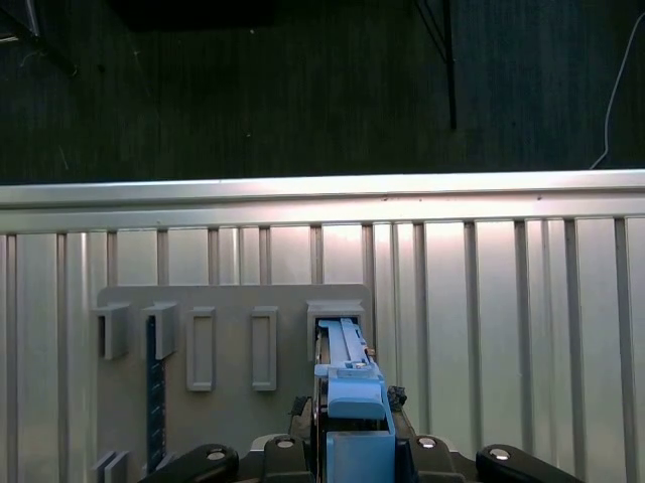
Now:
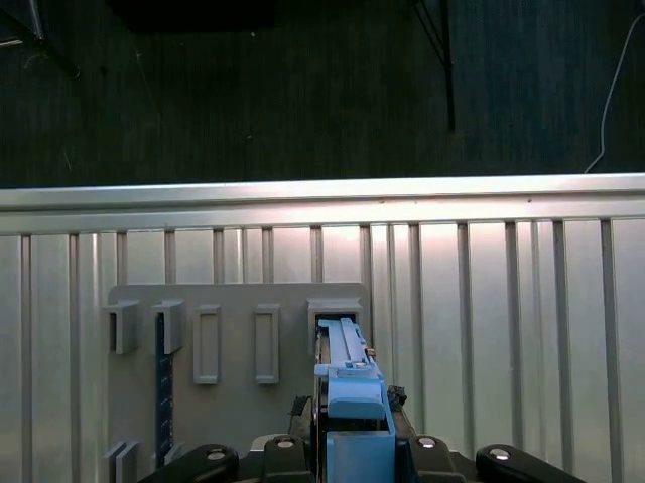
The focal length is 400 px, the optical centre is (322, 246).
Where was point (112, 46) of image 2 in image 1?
[109, 44]
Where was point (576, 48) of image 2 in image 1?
[580, 46]
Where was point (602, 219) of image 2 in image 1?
[615, 217]
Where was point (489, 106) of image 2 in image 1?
[491, 104]
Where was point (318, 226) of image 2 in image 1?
[319, 225]
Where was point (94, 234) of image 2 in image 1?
[83, 233]
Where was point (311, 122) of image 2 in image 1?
[311, 120]
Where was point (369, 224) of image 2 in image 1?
[371, 223]
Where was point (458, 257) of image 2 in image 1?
[464, 256]
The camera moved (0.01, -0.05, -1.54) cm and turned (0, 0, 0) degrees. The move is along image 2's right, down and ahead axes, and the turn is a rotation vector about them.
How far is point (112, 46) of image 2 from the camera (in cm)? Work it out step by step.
Match in image 1: (109, 44)
Lens distortion: small
Corrected for the turn = (109, 44) rotated by (0, 0, 0) degrees = (109, 44)
Parallax in x = 109 - 112 = -3 px, too small to triangulate
Depth ~ 115.2 cm
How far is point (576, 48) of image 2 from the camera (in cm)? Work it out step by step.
Match in image 1: (580, 46)
Lens distortion: small
Corrected for the turn = (580, 46) rotated by (0, 0, 0) degrees = (580, 46)
Parallax in x = 580 - 576 = 4 px, too small to triangulate
Depth ~ 117.5 cm
